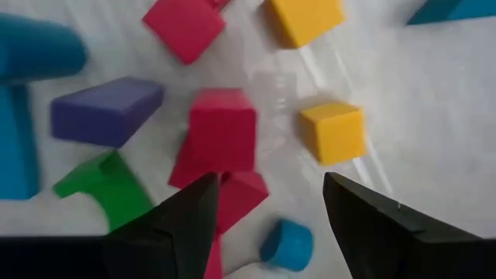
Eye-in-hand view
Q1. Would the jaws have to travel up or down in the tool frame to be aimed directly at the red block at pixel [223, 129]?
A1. Move up.

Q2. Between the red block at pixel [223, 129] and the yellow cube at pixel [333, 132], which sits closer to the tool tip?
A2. Pretty sure it's the red block.

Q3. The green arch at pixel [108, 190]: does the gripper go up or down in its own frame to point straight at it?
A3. Move down.

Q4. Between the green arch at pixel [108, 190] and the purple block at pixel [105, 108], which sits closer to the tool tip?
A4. Pretty sure it's the purple block.

